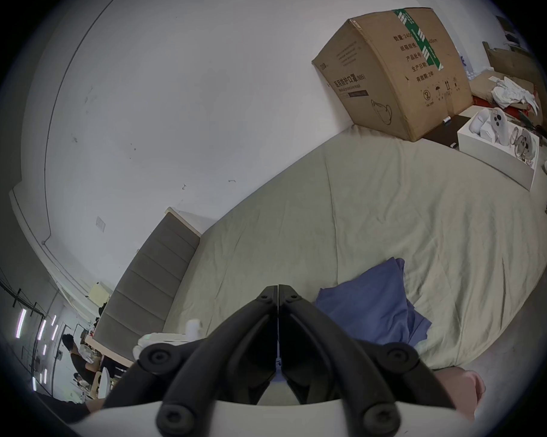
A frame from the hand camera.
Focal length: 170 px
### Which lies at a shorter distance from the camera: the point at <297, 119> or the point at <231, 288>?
The point at <231, 288> is nearer the lens.

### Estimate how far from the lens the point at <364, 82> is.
I'd say 484 millimeters.

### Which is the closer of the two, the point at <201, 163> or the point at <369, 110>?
The point at <369, 110> is nearer.

